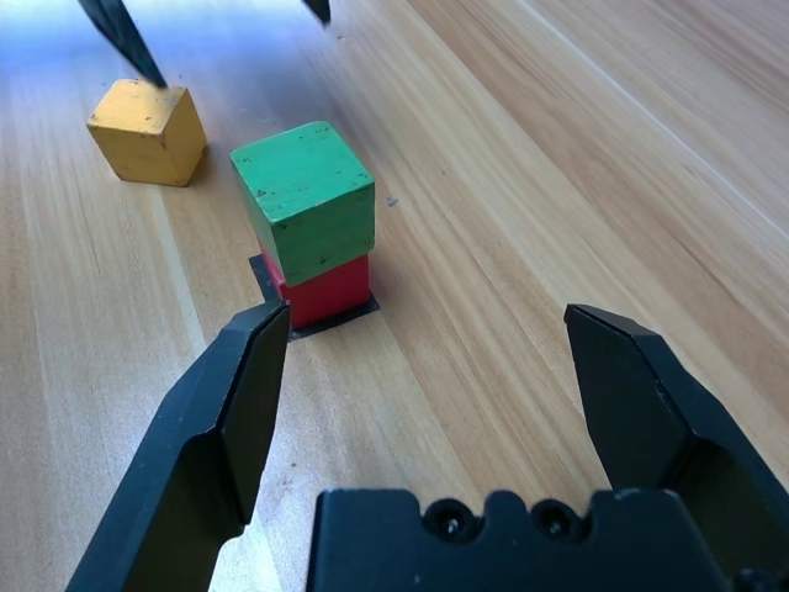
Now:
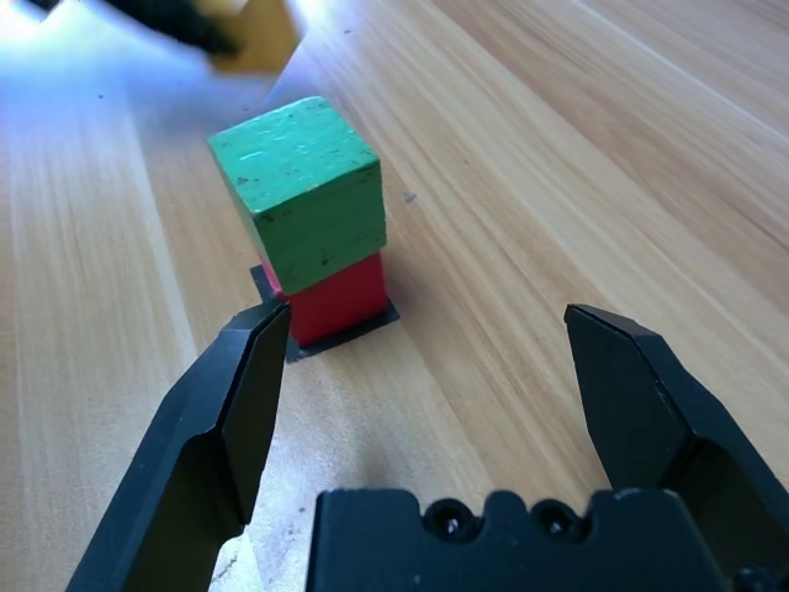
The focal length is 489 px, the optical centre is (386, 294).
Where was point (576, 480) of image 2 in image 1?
[518, 447]
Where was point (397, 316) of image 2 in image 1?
[377, 307]
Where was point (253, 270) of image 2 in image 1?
[251, 260]
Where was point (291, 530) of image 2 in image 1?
[285, 481]
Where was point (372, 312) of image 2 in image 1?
[357, 302]
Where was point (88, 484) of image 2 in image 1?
[108, 439]
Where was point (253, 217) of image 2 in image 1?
[270, 225]
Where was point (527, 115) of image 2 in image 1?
[499, 132]
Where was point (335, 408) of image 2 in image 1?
[323, 383]
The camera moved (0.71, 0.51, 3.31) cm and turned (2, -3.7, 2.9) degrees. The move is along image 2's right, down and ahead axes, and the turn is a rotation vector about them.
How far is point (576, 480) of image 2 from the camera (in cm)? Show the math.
Match in image 1: (518, 447)
Lens distortion: small
Without the rotation = (518, 447) rotated by (-2, 3.7, -2.9) degrees = (563, 461)
Disparity in y = 461 - 480 = -19 px
Pixels from centre = 461 - 294 = 167 px
Depth = (focal length × move down - pixels from centre × move ahead) / disparity = (489 × 0.51 - 167 × 3.31) / (-19) = (249.39 - 552.77) / (-19) = -303.38 / (-19) = 16.0 cm
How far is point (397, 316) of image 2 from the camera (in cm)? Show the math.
Match in image 1: (377, 307)
Lens distortion: small
Without the rotation = (377, 307) rotated by (-2, 3.7, -2.9) degrees = (410, 324)
Disparity in x = 410 - 397 = 13 px
Pixels from centre = 410 - 386 = 24 px
Depth = (focal length × move right - pixels from centre × move ahead) / disparity = (489 × 0.71 - 24 × 3.31) / 13 = (347.19 - 79.44) / 13 = 267.75 / 13 = 20.6 cm
